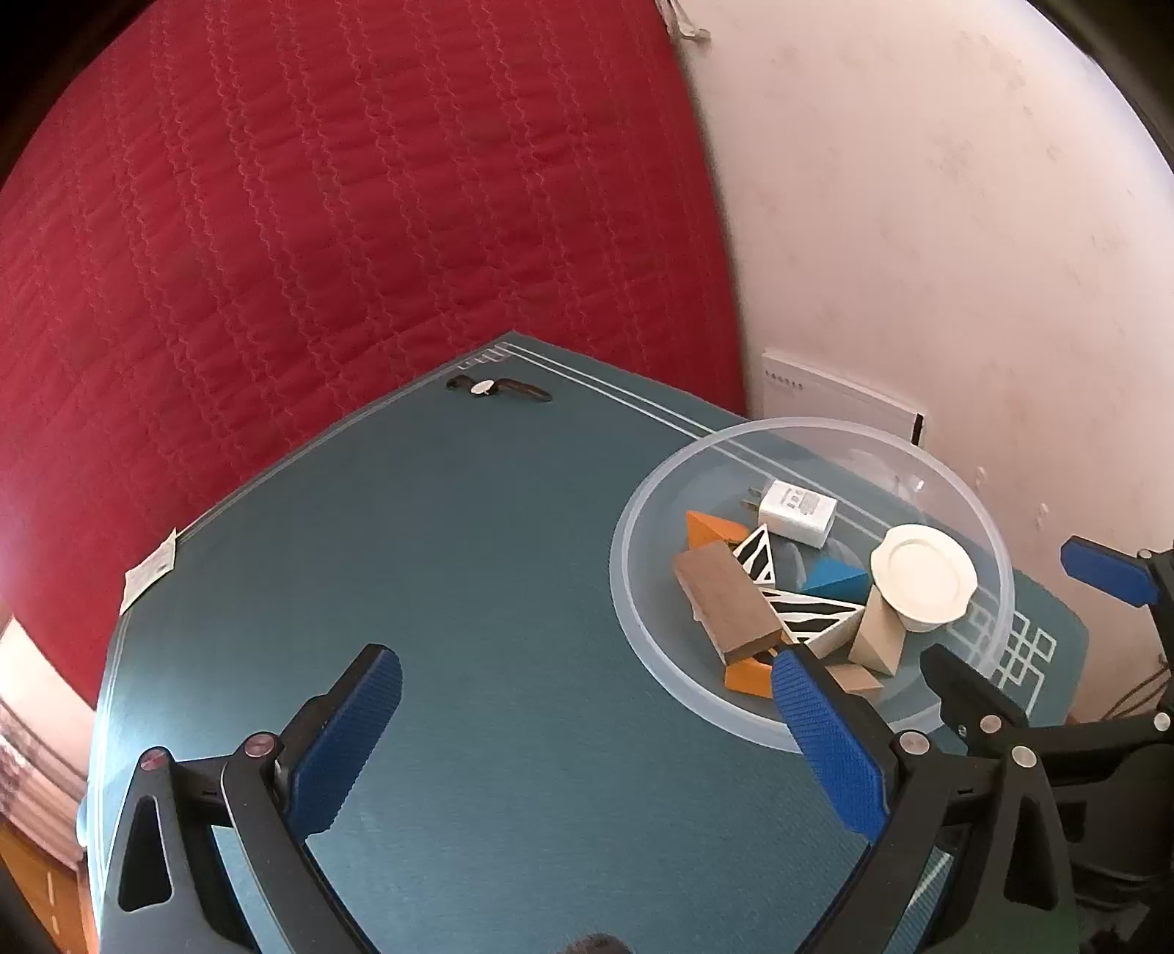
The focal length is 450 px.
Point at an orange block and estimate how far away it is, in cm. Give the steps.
Location: (703, 528)
Opposite edges: (686, 530), (742, 526)
Span in the image = √((742 − 686)² + (530 − 526)²) = 56 px
Actual span ≈ 3.0 cm
Depth = focal length × actual span / span in the image = 450 × 3.0 / 56 = 24.1 cm
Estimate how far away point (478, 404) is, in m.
0.482
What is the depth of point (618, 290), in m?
0.724
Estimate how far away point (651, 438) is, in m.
0.354
